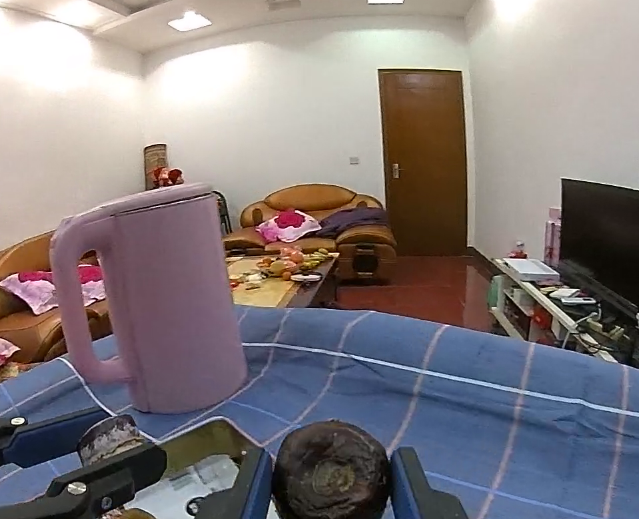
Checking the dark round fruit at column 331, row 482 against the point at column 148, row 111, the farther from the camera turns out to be the point at column 148, row 111.
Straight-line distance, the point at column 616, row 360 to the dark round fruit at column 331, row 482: 1.34m.
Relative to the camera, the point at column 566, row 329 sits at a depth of 1.35m.
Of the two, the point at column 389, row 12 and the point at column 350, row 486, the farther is the point at column 389, row 12.
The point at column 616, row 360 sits 1.03m from the camera.
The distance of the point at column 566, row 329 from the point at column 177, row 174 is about 3.91m.
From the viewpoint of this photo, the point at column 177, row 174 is 4.17m away.
